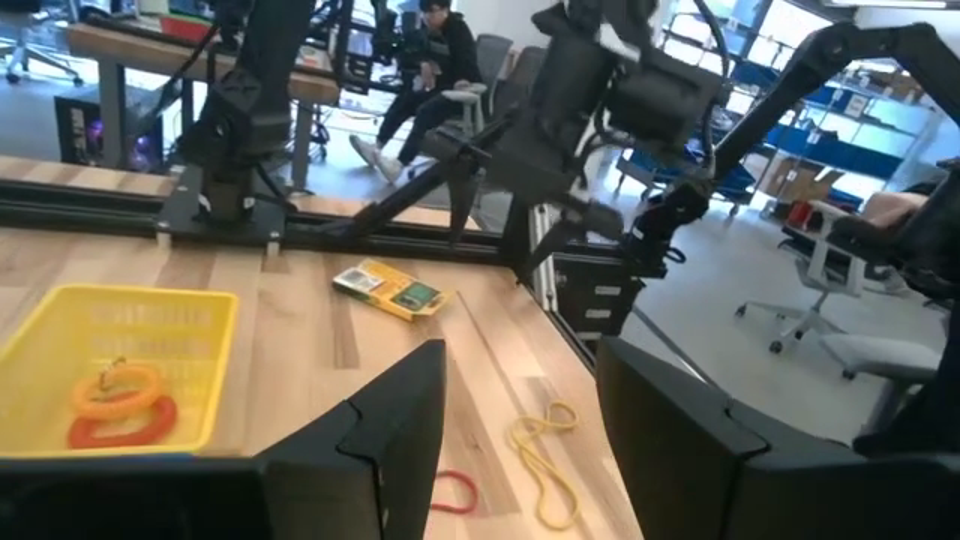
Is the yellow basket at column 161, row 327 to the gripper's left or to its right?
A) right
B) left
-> B
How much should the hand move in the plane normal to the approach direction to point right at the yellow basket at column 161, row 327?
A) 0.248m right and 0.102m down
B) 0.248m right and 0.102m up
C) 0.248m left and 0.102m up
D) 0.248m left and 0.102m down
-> D
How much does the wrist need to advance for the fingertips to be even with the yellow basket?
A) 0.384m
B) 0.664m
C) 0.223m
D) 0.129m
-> C
